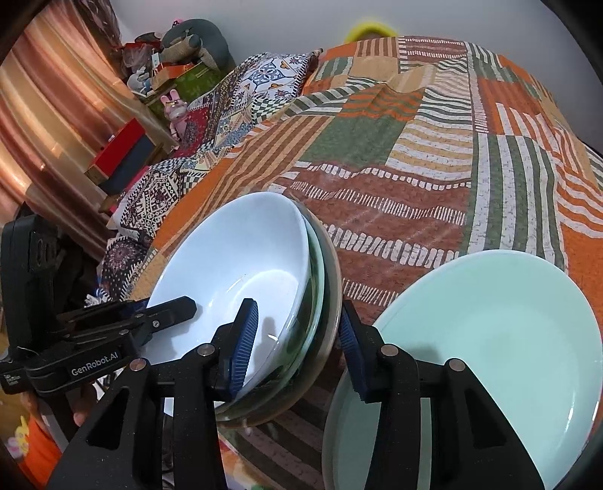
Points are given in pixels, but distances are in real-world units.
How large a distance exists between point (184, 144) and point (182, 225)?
1.943 ft

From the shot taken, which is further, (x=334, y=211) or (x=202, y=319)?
(x=334, y=211)

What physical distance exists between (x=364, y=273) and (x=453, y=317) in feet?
0.223

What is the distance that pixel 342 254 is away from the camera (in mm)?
169

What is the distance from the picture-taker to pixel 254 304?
0.114 metres

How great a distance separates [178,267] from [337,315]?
5.26 inches

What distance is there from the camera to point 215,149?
0.488 metres

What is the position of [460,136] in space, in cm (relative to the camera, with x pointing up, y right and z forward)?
(12.3, 17.9, 18.2)

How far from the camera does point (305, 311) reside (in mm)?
98

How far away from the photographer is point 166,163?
632 millimetres

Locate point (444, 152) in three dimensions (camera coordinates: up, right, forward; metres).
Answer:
(0.097, 0.148, 0.181)

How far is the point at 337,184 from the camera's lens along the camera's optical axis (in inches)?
8.13

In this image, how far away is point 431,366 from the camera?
0.224ft

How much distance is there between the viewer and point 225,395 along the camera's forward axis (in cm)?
6.3

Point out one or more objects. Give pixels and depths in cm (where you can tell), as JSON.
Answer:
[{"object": "mint green plate", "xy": [490, 339]}, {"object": "red box", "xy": [121, 147], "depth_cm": 63.9}, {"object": "patterned pillow", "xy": [264, 79], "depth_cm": 49.9}, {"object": "white bowl", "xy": [234, 256], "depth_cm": 17.5}]

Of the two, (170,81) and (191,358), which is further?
(170,81)

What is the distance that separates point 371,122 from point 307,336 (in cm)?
25.9

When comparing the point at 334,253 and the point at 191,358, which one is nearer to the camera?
the point at 191,358
